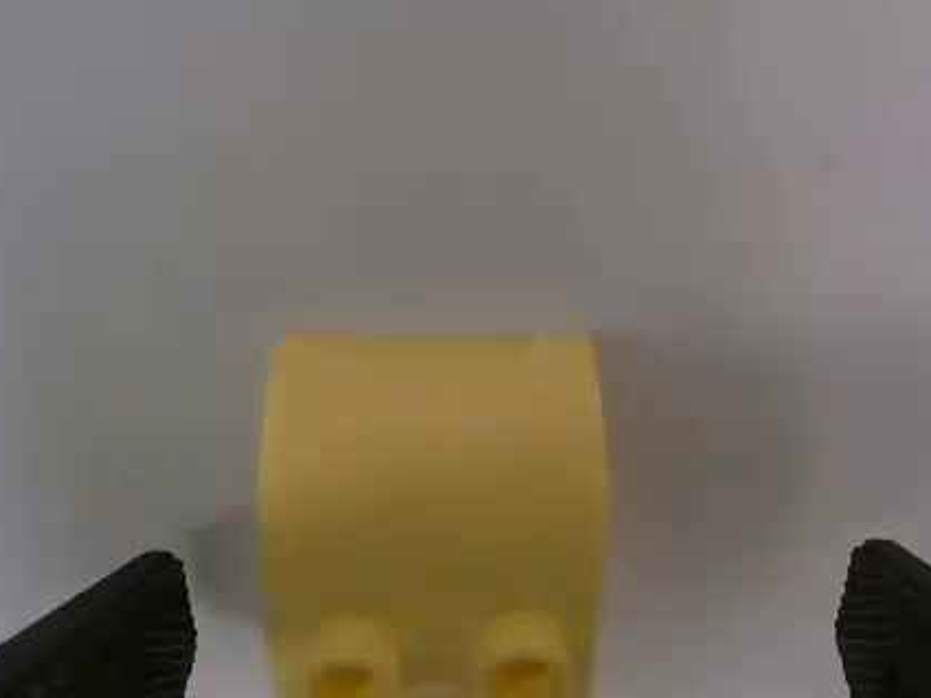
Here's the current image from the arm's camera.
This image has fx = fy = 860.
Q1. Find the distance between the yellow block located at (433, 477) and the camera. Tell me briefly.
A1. Roughly 78 millimeters.

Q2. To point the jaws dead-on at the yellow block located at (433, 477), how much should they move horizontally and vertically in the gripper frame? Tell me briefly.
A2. Shift it 8 millimeters to the left and 23 millimeters up.

